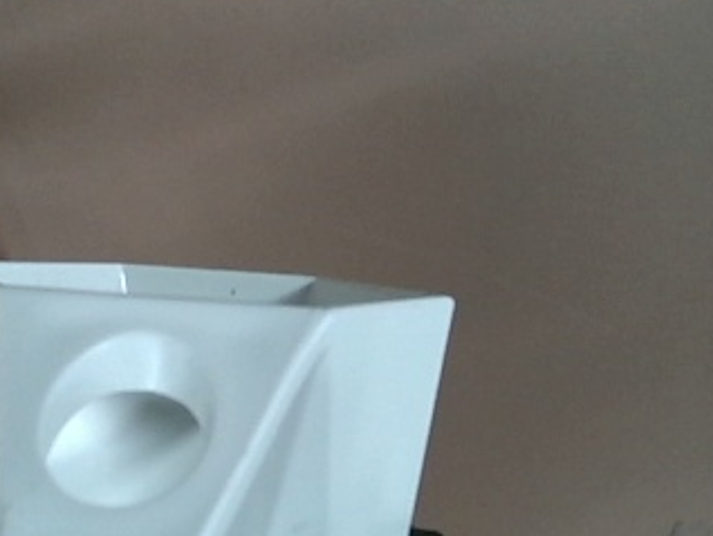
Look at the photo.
As the crow flies, the cup at pixel 184,478 to point 272,413 is 0.6 inches.
Looking at point 272,413 and point 57,178, the one further back is point 57,178.
The cup at pixel 184,478 sits 4.4 inches from the camera.
